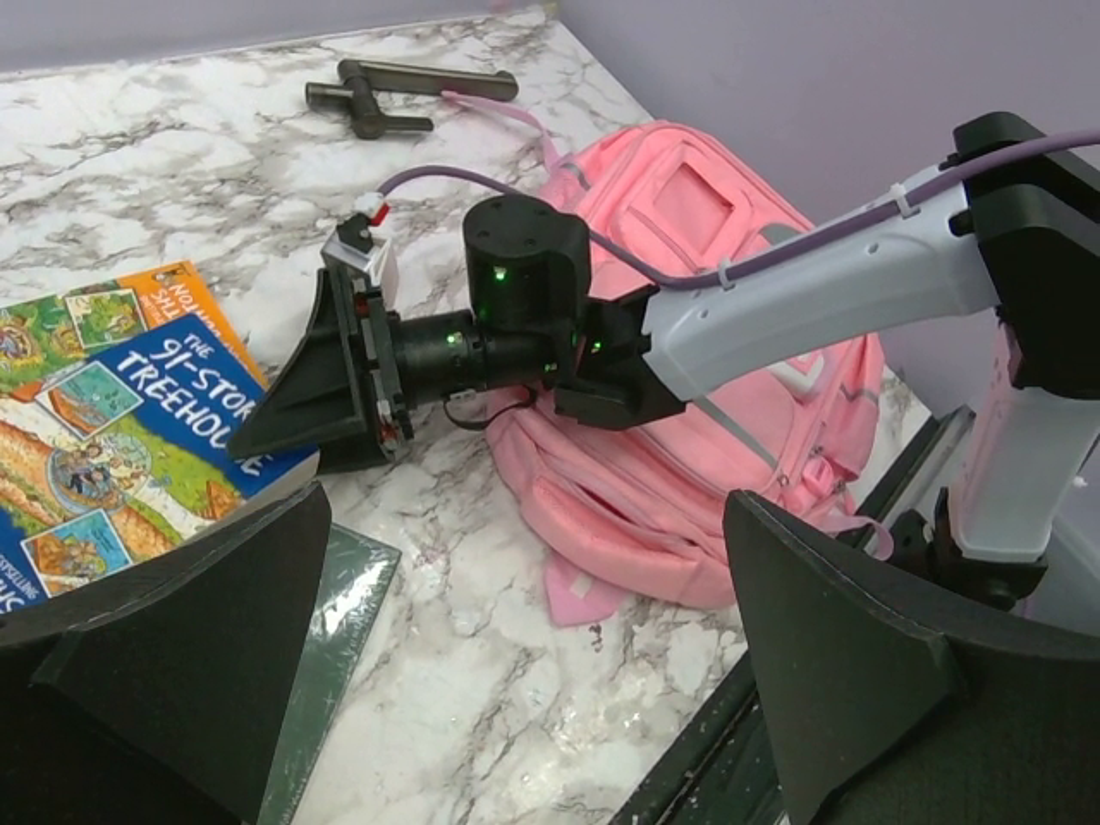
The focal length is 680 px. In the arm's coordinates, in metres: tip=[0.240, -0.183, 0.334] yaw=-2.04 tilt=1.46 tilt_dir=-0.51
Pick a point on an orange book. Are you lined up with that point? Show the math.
Orange book: pixel (47, 334)
Going straight down, the gripper lands at: (348, 727)
Offset right in the picture ≈ -0.223 m
Offset up in the picture ≈ 0.209 m
Picture right, in the arm's axes = (cos(yaw), sin(yaw)) = (cos(-2.04), sin(-2.04)) = (-0.452, -0.892)
Picture up, in the arm's axes = (-sin(yaw), cos(yaw)) = (0.892, -0.452)
Move = offset right · picture right + offset up · picture up = -0.223 · (-0.452, -0.892) + 0.209 · (0.892, -0.452) = (0.287, 0.104) m
New position = tip + move = (0.240, -0.183) + (0.287, 0.104) = (0.527, -0.079) m
Distance to move = √(0.287² + 0.104²) = 0.305 m
Lined up (within 0.02 m)? 0.305 ≥ 0.02, so no
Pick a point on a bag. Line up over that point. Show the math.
Bag: pixel (624, 506)
Going straight down, the gripper lands at: (348, 727)
Offset right in the picture ≈ 0.158 m
Offset up in the picture ≈ 0.143 m
Picture right, in the arm's axes = (cos(yaw), sin(yaw)) = (cos(-2.04), sin(-2.04)) = (-0.452, -0.892)
Picture up, in the arm's axes = (-sin(yaw), cos(yaw)) = (0.892, -0.452)
Move = offset right · picture right + offset up · picture up = 0.158 · (-0.452, -0.892) + 0.143 · (0.892, -0.452) = (0.056, -0.206) m
New position = tip + move = (0.240, -0.183) + (0.056, -0.206) = (0.296, -0.389) m
Distance to move = √(0.056² + (-0.206)²) = 0.213 m
Lined up to begin with (within 0.02 m)? 0.213 ≥ 0.02, so no
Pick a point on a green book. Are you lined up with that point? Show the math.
Green book: pixel (361, 566)
Going straight down, the gripper lands at: (348, 727)
Offset right in the picture ≈ -0.009 m
Offset up in the picture ≈ 0.094 m
Picture right, in the arm's axes = (cos(yaw), sin(yaw)) = (cos(-2.04), sin(-2.04)) = (-0.452, -0.892)
Picture up, in the arm's axes = (-sin(yaw), cos(yaw)) = (0.892, -0.452)
Move = offset right · picture right + offset up · picture up = -0.009 · (-0.452, -0.892) + 0.094 · (0.892, -0.452) = (0.088, -0.034) m
New position = tip + move = (0.240, -0.183) + (0.088, -0.034) = (0.328, -0.217) m
Distance to move = √(0.088² + (-0.034)²) = 0.094 m
Lined up (within 0.02 m)? 0.094 ≥ 0.02, so no
